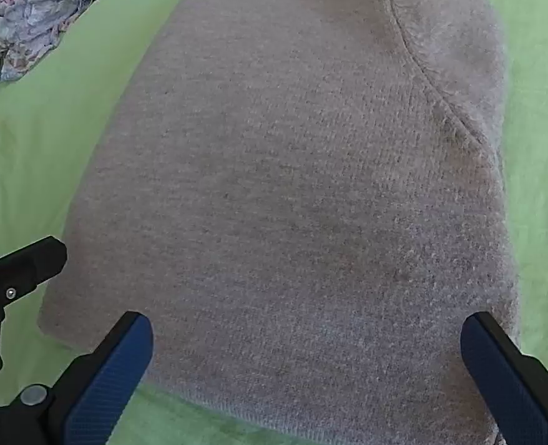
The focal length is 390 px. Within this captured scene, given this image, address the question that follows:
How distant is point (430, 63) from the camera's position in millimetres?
161

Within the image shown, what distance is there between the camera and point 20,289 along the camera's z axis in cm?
13.6

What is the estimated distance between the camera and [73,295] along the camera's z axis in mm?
180

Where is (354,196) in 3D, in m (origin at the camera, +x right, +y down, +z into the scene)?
(0.031, -0.010, 0.142)

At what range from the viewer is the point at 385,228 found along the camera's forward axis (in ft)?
0.450

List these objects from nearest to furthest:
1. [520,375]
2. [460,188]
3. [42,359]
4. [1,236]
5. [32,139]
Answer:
[520,375] < [460,188] < [42,359] < [1,236] < [32,139]

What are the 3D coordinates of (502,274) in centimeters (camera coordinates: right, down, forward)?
(8.1, 2.0, 11.9)

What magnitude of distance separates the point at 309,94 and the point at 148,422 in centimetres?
18.0

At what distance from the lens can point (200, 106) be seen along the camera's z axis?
7.00 inches

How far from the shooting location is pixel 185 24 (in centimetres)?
21.1

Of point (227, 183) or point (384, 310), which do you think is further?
point (227, 183)

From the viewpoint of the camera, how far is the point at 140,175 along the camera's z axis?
179 millimetres

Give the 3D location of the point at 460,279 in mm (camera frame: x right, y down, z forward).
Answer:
(67, 21, 125)

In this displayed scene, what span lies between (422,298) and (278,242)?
0.059 metres

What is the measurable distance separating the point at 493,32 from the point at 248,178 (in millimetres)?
155

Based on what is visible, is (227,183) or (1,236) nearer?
(227,183)

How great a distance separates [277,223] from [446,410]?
0.097 meters

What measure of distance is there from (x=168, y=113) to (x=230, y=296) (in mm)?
97

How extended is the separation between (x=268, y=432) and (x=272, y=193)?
0.106m

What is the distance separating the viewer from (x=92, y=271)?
17.9 cm

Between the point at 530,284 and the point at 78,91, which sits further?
the point at 78,91

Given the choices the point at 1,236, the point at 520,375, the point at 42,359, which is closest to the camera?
the point at 520,375

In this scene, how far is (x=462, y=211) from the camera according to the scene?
5.03 inches
